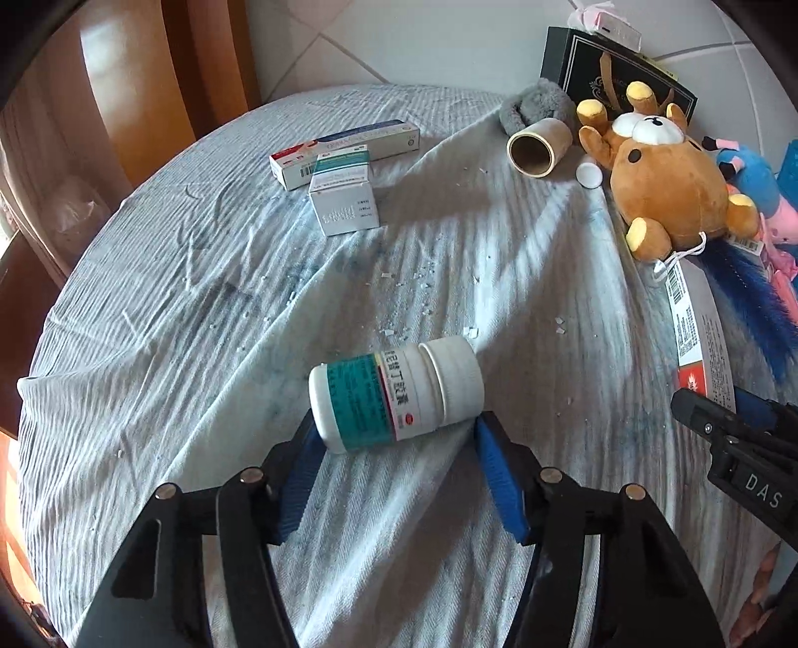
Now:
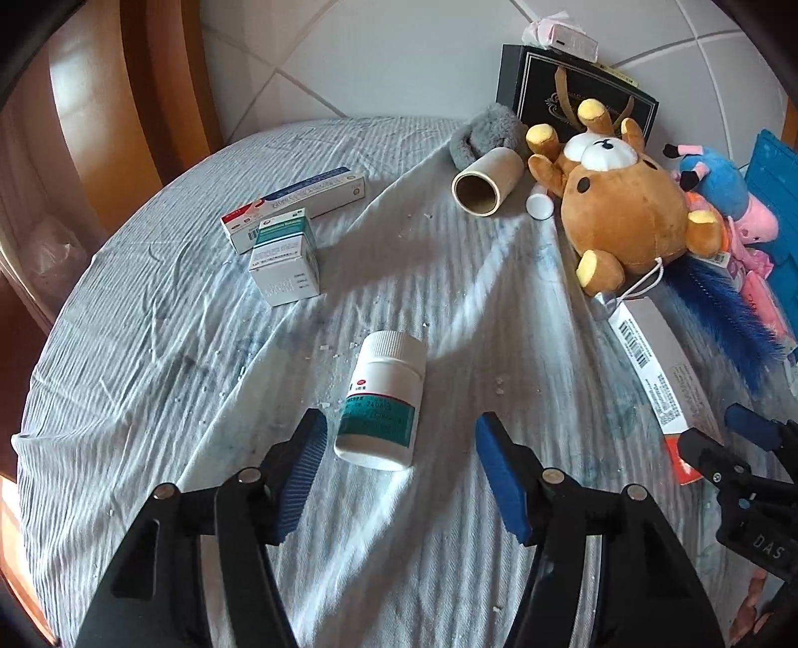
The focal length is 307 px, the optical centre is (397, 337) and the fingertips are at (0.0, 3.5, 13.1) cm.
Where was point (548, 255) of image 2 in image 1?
[600, 218]
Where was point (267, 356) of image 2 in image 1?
[323, 281]
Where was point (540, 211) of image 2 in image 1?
[589, 180]
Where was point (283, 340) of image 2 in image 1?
[341, 265]
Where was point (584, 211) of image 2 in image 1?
[636, 180]
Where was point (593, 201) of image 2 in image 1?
[645, 170]
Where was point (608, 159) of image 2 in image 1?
[658, 135]
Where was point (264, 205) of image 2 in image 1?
[317, 145]
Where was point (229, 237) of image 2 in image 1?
[279, 174]
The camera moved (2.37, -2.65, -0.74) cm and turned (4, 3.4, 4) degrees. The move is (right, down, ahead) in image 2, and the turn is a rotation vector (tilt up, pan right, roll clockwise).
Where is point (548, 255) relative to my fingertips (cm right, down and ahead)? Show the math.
Same point in image 1: (600, 218)
Lens distortion: too large to triangulate
Depth by eye ≈ 21.3 cm
Right of the camera ≈ 11.8 cm
Down from the camera ≈ -6.4 cm
Offset = (right, down, depth) - fingertips = (11.8, -6.4, 21.3) - (0.0, 3.5, 13.1) = (11.8, -9.9, 8.2) cm
Between the fingers? no
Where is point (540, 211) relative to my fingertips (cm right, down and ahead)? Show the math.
Same point in image 1: (589, 180)
Lens distortion: too large to triangulate
Depth by eye ≈ 24.5 cm
Right of the camera ≈ 13.2 cm
Down from the camera ≈ -11.7 cm
Offset = (right, down, depth) - fingertips = (13.2, -11.7, 24.5) - (0.0, 3.5, 13.1) = (13.2, -15.2, 11.4) cm
Between the fingers? no
